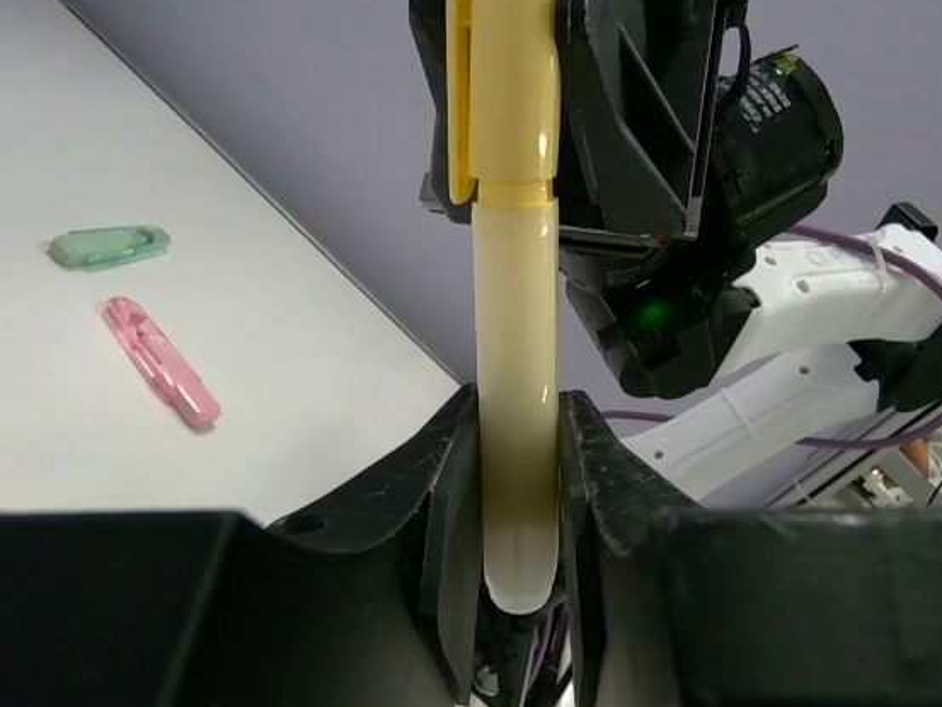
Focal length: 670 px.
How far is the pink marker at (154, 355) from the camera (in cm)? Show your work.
Real size ≈ 11.0 cm
Edges: (109, 300), (210, 424)
Size in the image = sqrt((210 - 109)^2 + (424 - 300)^2) = 160 px
Distance from the camera = focal length * real size / size in the image = 670 * 11.0 / 160 = 46.1 cm
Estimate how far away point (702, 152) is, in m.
0.207
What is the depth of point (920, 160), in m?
0.672
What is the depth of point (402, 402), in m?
0.639
